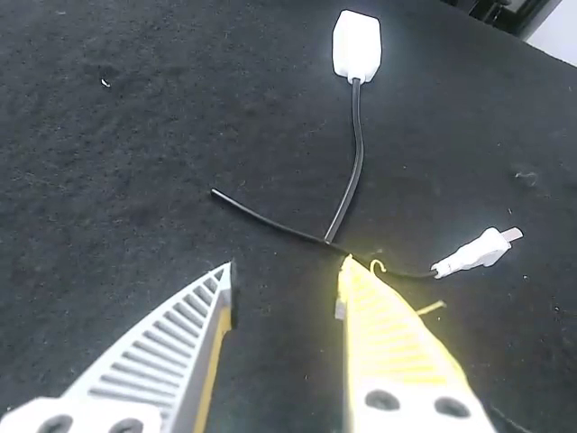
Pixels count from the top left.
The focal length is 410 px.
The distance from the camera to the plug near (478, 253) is 0.22 m.
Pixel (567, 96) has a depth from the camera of 0.35 m.
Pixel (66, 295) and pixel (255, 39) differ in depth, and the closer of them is pixel (66, 295).
